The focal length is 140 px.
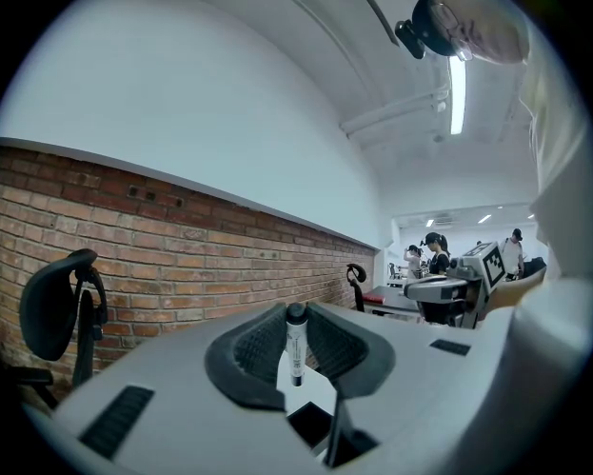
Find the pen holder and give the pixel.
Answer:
(310, 424)

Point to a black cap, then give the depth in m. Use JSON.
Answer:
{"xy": [296, 313], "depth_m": 0.101}

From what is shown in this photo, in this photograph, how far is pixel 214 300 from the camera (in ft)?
1.841

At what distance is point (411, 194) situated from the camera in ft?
7.397

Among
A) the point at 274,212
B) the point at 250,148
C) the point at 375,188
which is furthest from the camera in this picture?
the point at 375,188

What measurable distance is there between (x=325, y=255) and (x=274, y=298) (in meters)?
0.603

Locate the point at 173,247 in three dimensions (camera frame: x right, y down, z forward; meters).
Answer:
(-0.479, 0.039, 0.458)

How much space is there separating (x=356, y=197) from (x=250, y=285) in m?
1.445

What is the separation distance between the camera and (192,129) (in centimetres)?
38.8

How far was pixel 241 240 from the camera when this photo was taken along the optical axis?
0.680 meters

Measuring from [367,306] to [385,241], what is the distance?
5.365ft

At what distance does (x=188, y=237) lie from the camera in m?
0.504

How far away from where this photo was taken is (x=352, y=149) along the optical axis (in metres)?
1.669

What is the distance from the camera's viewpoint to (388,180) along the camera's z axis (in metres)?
2.561

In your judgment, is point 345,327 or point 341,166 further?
point 341,166

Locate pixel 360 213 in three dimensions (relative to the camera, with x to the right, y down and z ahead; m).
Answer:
(0.756, -0.281, 1.612)

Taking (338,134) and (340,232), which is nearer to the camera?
(340,232)

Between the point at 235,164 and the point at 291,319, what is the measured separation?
0.616m

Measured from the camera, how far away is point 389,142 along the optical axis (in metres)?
1.872
